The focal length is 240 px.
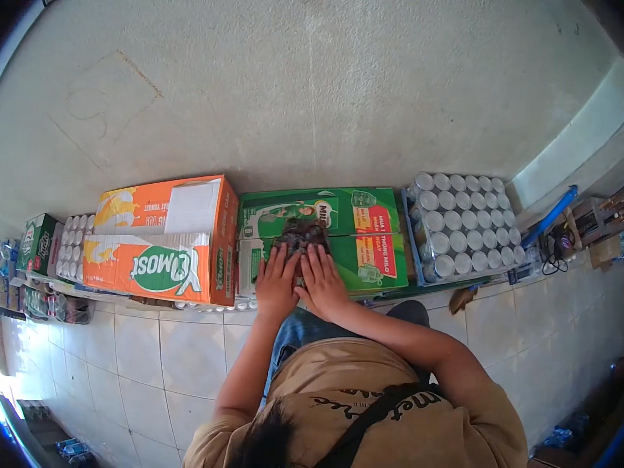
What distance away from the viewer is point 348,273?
526 mm

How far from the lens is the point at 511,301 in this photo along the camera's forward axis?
3.091 feet

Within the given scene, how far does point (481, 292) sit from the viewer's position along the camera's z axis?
0.99 meters

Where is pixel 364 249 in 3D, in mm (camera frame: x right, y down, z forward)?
(122, 35, 543)

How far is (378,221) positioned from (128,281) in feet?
1.96

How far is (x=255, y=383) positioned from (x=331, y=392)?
0.18 meters

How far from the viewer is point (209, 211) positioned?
445 millimetres

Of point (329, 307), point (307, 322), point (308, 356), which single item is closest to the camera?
point (308, 356)

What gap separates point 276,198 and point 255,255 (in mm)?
155

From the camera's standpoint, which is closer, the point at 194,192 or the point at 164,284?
the point at 164,284

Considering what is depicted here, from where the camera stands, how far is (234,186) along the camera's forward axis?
548 millimetres

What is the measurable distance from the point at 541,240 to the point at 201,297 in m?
1.09

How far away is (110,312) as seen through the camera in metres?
1.01

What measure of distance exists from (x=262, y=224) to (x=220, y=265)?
15.0 centimetres

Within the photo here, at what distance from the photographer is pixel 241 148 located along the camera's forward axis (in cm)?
43.0

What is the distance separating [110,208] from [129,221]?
9.3cm

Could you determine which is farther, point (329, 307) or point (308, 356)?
point (329, 307)

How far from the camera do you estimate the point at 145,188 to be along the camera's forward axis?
469 millimetres

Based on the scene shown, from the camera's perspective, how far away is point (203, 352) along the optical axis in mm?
959

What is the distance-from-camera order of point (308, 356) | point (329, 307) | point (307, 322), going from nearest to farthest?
point (308, 356), point (329, 307), point (307, 322)

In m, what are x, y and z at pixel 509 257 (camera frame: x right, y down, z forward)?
(0.505, 0.057, 0.456)

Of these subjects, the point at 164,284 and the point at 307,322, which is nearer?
the point at 164,284

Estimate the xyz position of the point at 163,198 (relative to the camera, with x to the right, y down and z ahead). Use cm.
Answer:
(-34.3, -8.3, 46.9)
